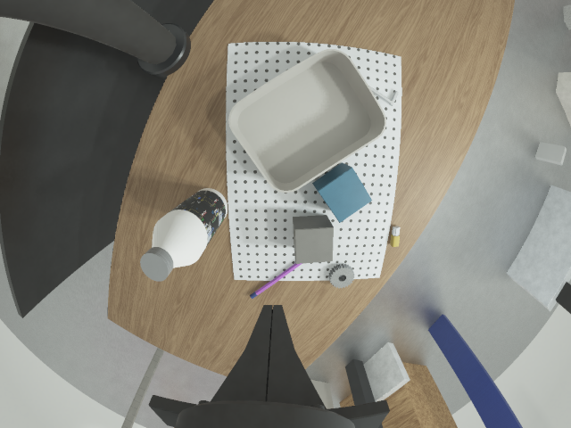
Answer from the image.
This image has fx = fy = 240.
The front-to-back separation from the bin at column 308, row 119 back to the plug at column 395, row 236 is 5.4 cm.
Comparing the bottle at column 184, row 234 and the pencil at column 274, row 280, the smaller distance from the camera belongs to the bottle.
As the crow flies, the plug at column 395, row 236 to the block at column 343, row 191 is 15.2 cm.
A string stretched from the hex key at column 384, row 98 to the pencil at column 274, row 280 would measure 35.0 cm.
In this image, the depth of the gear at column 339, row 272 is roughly 39.0 cm.
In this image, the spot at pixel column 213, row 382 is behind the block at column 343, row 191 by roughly 123.4 cm.
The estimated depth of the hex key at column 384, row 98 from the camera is 30.7 cm.
